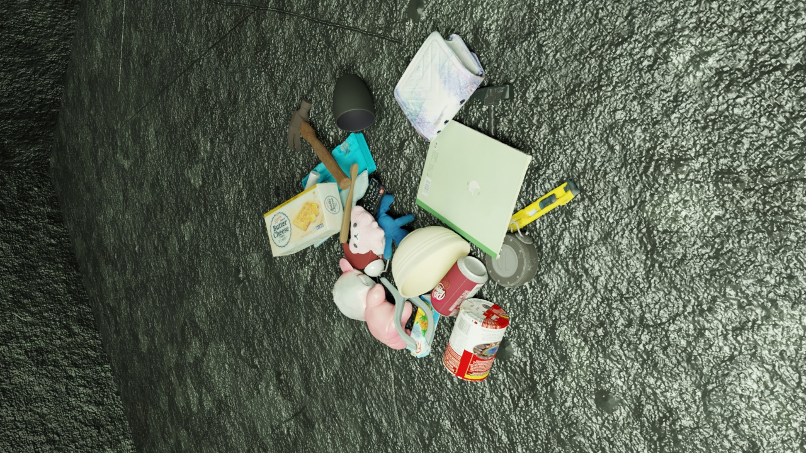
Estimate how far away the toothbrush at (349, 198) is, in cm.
119.3
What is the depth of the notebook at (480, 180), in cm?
101.4
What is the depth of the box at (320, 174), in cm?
127.9
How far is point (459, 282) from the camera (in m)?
1.012
